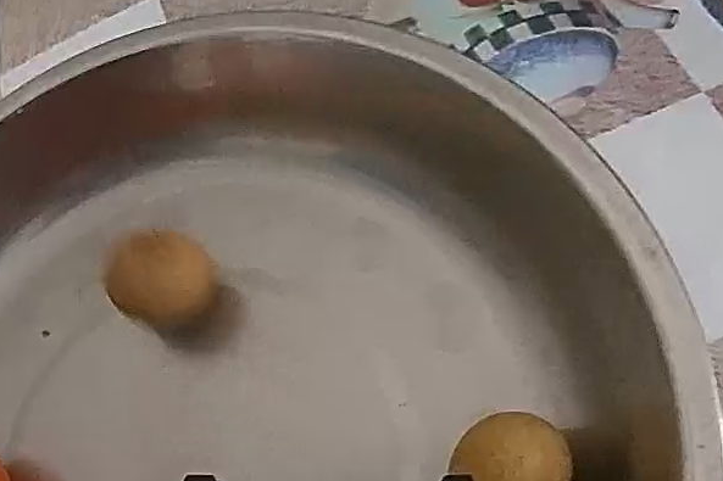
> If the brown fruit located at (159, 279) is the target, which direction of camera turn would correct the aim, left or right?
Left
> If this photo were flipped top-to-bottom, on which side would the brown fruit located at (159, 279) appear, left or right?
Left
